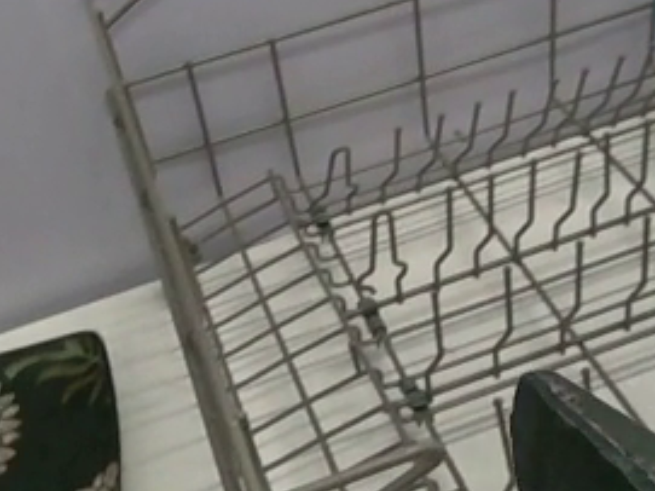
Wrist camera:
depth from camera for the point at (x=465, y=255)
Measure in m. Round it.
approx. 0.69 metres
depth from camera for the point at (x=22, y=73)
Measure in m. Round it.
approx. 0.62 metres
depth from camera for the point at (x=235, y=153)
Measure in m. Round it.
approx. 0.71 metres
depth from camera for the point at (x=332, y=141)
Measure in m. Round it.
approx. 0.73 metres
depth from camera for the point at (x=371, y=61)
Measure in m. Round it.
approx. 0.71 metres
